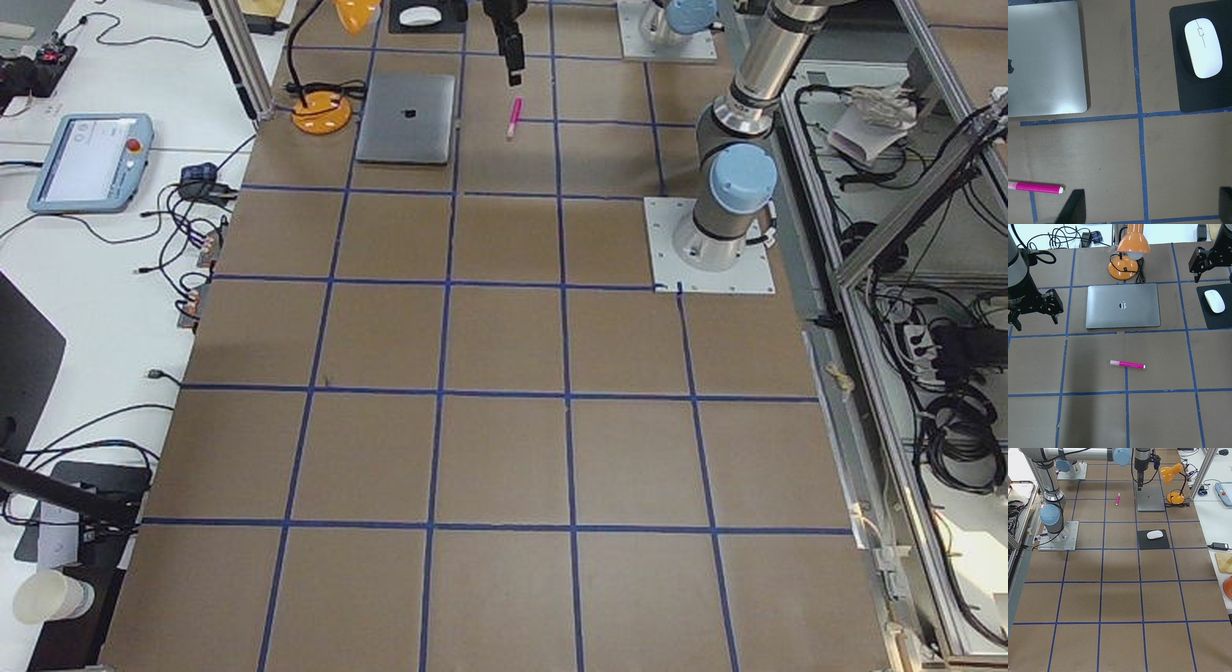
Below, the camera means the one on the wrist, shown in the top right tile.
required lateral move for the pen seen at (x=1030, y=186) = Left
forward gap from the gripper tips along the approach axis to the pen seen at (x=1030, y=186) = 29.8 centimetres
